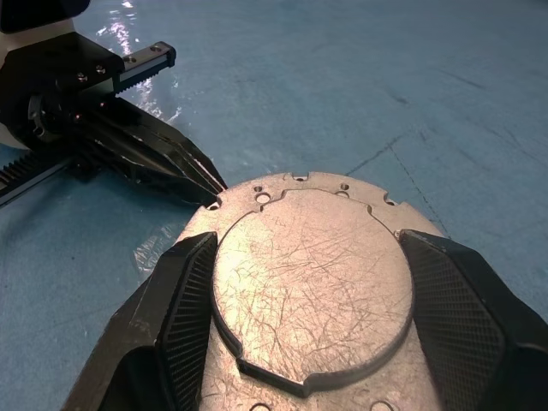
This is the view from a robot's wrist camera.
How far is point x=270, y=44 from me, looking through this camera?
about 29.3 cm
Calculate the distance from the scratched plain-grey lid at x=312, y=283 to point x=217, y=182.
about 7.7 cm
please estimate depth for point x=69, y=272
about 14.4 cm
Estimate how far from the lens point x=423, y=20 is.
about 33.2 cm
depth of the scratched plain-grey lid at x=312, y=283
about 9.0 cm
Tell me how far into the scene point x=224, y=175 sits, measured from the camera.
about 18.4 cm
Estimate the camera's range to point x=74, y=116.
about 14.4 cm
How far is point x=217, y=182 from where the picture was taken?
about 15.1 cm
